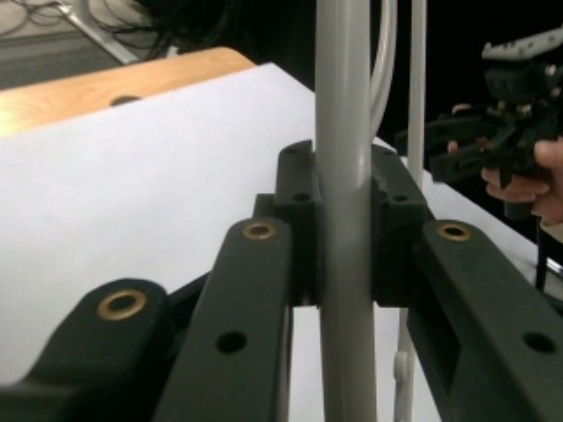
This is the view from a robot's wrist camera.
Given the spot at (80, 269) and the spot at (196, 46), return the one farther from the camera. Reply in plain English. The spot at (196, 46) is further away.
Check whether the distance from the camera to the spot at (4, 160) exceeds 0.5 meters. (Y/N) N
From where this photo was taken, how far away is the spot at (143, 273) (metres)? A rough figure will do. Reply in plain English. It's roughly 0.33 meters from the lens.
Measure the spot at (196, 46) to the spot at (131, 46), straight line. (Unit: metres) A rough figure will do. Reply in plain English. It comes to 0.29 meters.
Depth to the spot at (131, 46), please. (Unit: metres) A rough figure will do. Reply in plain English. It's 1.83 meters away.
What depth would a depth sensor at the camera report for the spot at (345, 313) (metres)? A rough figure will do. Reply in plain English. I'd say 0.09 meters.
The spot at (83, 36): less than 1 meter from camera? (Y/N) N
